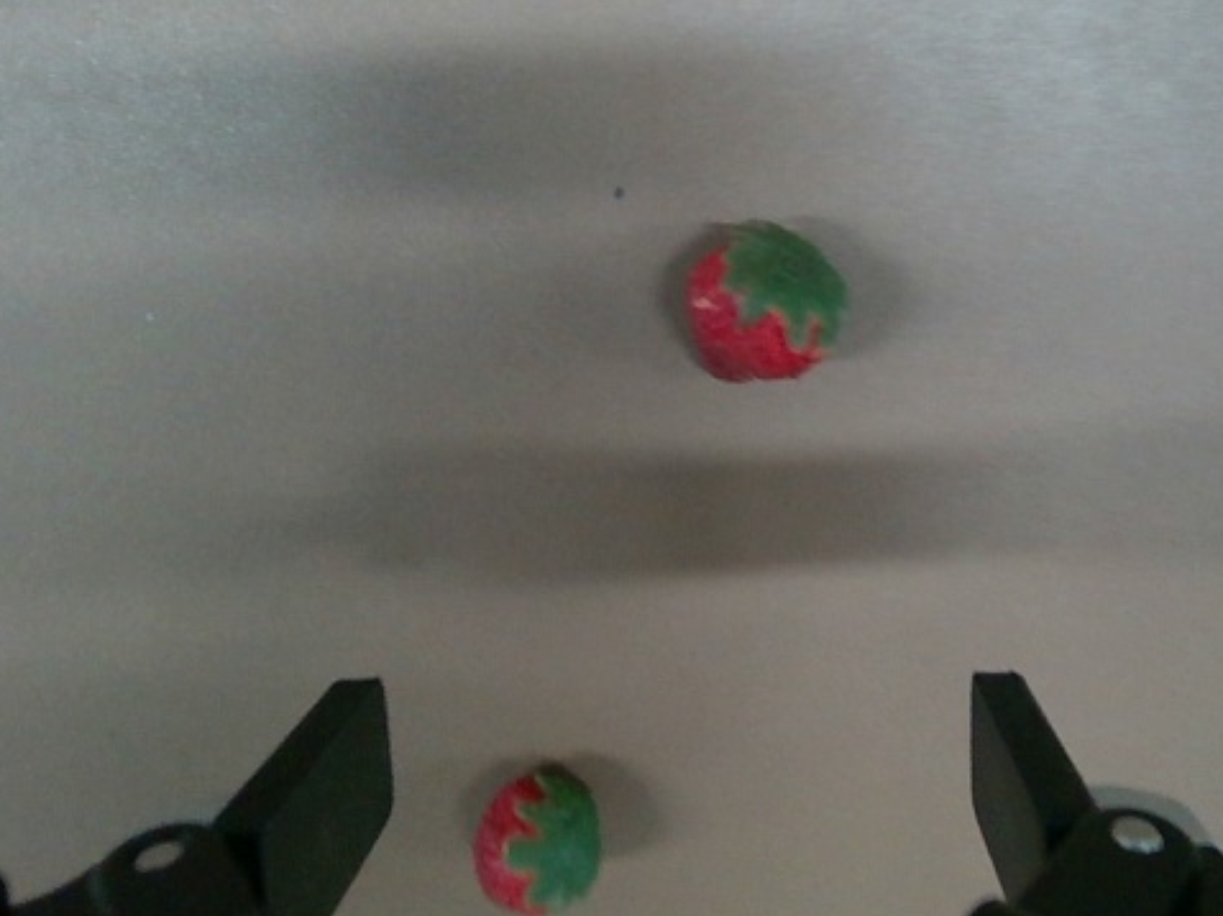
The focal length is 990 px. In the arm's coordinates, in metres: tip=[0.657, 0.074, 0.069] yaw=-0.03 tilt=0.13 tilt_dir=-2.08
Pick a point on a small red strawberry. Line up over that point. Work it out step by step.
Small red strawberry: pixel (766, 295)
Where the gripper would land: (716, 508)
Offset right in the image ≈ 0.012 m
Offset up in the image ≈ 0.056 m
Image right, in the arm's axes = (cos(yaw), sin(yaw)) = (cos(-0.03), sin(-0.03)) = (1.000, -0.030)
Image up, in the arm's axes = (-sin(yaw), cos(yaw)) = (0.030, 1.000)
Move = offset right × image right + offset up × image up = 0.012 × (1.000, -0.030) + 0.056 × (0.030, 1.000) = (0.014, 0.056) m
New position = tip + move = (0.657, 0.074) + (0.014, 0.056) = (0.671, 0.130) m
Distance to move = √(0.014² + 0.056²) = 0.058 m
Lined up already (within 0.02 m)? 0.058 ≥ 0.02, so no
